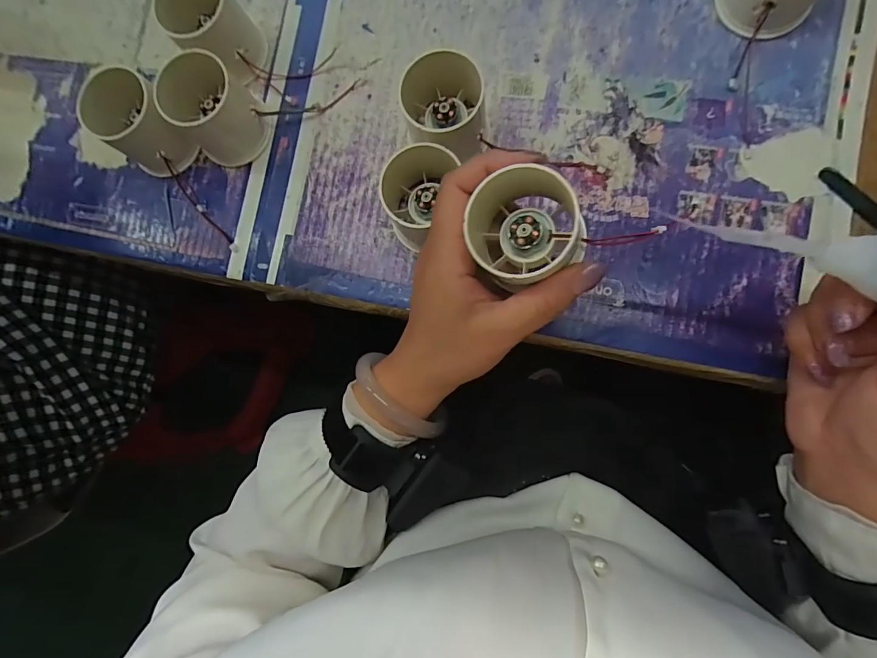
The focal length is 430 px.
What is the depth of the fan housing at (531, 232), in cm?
21.1
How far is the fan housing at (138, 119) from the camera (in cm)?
29.8
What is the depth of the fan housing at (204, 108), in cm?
29.6
